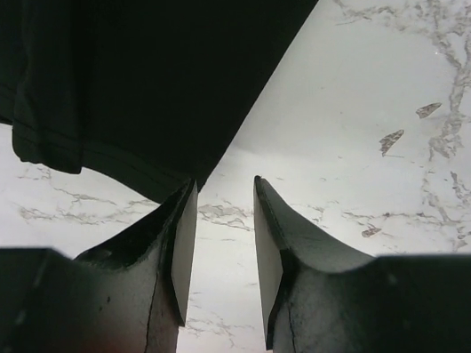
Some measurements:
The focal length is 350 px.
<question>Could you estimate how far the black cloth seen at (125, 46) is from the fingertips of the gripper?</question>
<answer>The gap is 69mm.</answer>
